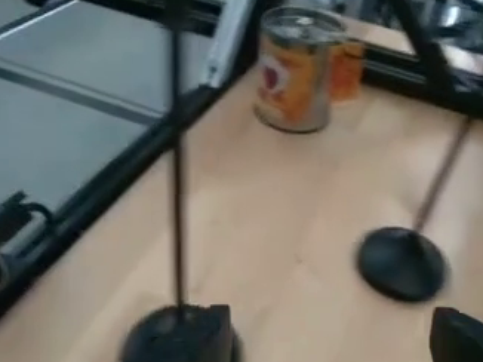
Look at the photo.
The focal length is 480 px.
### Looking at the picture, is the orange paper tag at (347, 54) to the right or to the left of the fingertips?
right

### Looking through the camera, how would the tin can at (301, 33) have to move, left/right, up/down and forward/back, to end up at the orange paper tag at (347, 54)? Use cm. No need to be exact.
right by 4cm, down by 1cm and forward by 1cm

